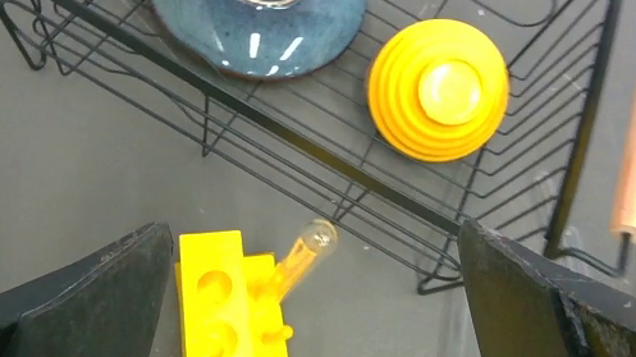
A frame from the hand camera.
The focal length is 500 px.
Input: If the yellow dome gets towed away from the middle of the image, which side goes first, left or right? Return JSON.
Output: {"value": "right"}
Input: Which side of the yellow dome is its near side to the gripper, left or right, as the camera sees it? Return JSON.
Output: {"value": "left"}
